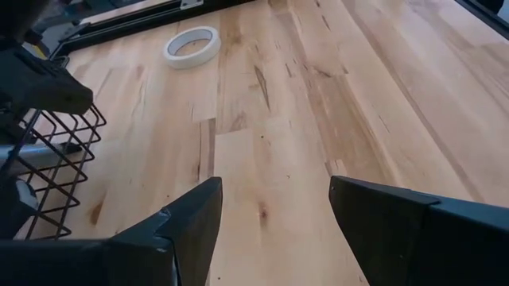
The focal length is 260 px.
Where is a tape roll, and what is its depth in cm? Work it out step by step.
Position in the image: (200, 32)
Edges: (164, 57), (219, 38)
Size in the image = sqrt((219 - 164)^2 + (57 - 38)^2) = 58 px
Actual size: about 9.8 cm
Depth = focal length * actual size / size in the image = 260 * 9.8 / 58 = 43.9 cm
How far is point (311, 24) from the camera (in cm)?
42.7
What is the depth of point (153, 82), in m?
0.424
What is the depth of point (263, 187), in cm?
25.9
